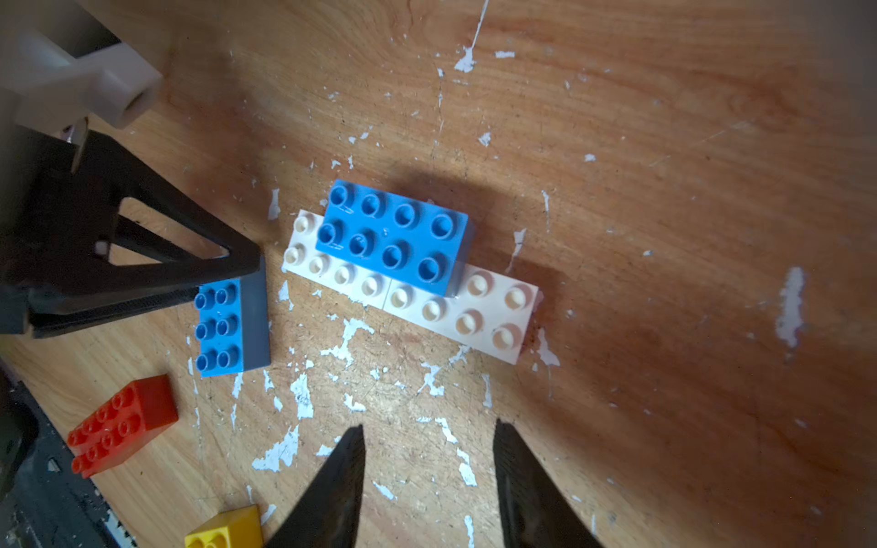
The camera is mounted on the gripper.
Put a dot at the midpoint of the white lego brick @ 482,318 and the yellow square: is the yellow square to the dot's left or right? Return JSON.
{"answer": "left"}
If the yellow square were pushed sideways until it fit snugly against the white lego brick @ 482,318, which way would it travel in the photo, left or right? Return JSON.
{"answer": "right"}
